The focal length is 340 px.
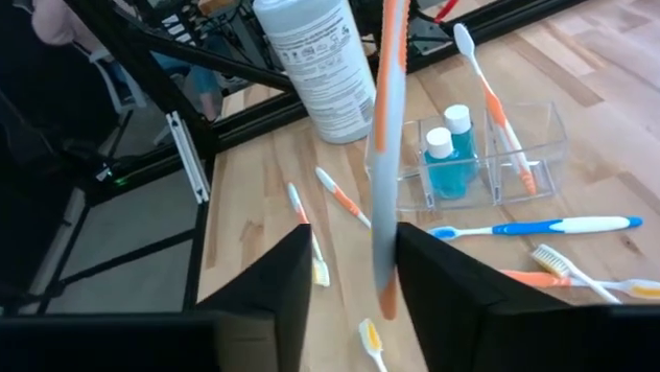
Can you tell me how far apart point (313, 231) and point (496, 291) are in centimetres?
36.5

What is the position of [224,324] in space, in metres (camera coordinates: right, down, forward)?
(-0.012, 0.016, 0.038)

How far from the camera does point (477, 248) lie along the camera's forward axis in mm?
338

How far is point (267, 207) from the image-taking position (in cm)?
48.2

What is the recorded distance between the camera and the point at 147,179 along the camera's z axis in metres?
0.649

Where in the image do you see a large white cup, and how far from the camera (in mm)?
[313,61], 402 mm

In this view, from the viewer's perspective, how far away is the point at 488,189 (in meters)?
0.373

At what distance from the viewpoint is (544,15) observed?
51.9 centimetres

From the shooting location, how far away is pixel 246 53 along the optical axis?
5.242 ft

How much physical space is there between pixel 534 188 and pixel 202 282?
0.404 meters

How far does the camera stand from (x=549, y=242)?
31.6 centimetres

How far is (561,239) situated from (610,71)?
0.250 meters

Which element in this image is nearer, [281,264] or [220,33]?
[281,264]

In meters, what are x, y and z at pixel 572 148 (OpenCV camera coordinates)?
(0.264, -0.040, 0.367)

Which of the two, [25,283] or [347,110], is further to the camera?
[25,283]

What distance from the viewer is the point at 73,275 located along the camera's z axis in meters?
1.902

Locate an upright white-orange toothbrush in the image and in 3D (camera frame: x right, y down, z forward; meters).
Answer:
[496, 114], at (0.163, -0.070, 0.331)

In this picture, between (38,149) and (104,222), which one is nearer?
(38,149)

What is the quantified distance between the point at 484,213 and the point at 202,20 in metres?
1.528

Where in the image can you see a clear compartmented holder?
(486, 155)
